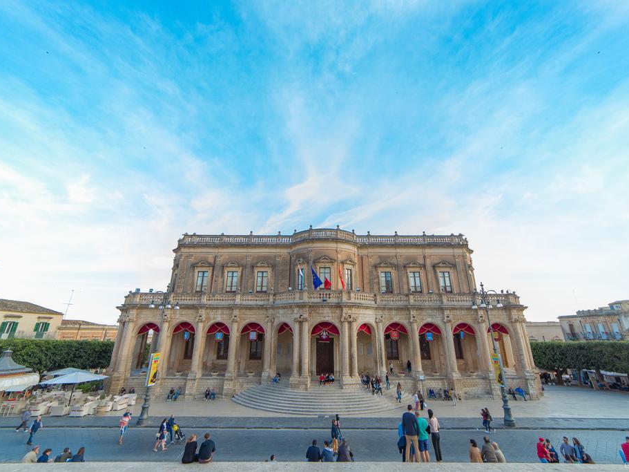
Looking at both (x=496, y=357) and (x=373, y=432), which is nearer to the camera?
(x=373, y=432)

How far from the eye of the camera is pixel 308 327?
87.9 feet

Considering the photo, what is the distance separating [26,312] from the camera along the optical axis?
134ft

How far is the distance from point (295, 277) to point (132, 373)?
18756 mm

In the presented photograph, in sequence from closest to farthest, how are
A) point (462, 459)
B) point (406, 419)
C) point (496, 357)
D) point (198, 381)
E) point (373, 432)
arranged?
point (406, 419), point (462, 459), point (373, 432), point (496, 357), point (198, 381)

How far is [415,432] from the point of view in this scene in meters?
9.64

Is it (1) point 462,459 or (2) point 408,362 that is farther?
(2) point 408,362

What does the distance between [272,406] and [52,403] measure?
640 inches

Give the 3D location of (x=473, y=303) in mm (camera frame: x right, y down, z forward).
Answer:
(15757, 6730, 28072)

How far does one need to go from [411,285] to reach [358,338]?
8.75 m

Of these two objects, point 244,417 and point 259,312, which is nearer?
point 244,417

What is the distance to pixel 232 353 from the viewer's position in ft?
92.1

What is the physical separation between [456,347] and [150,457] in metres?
29.0

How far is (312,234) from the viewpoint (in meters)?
33.1

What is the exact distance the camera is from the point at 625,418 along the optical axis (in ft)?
62.0

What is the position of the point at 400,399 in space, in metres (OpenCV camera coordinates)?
(7.20, 13.72, 23.97)

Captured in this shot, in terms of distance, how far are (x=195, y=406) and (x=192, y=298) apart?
399 inches

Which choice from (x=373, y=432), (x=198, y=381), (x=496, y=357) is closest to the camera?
(x=373, y=432)

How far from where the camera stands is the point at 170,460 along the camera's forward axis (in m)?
13.1

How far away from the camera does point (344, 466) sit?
6142 mm

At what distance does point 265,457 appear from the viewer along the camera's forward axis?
13.4m

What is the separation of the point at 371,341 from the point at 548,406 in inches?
603

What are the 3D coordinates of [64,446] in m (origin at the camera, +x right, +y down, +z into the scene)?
(-12.98, 11.01, 15.50)
